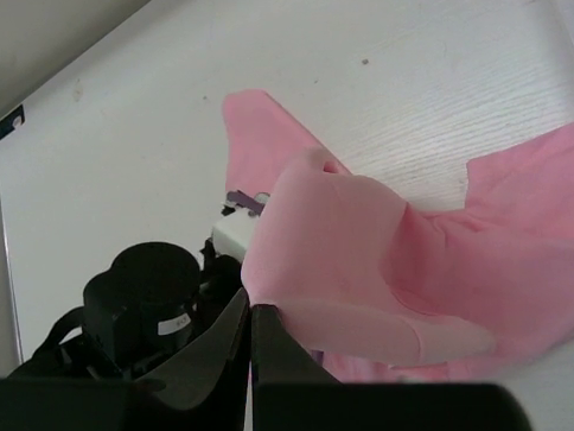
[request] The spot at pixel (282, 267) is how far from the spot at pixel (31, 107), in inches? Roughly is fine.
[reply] 31 inches
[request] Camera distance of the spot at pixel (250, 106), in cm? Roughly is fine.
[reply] 53 centimeters
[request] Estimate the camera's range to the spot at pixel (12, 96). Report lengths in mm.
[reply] 811 millimeters
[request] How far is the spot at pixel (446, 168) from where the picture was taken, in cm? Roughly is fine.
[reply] 42 centimeters
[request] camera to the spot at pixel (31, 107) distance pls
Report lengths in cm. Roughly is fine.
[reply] 78 centimeters
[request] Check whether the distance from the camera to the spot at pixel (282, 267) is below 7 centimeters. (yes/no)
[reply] no
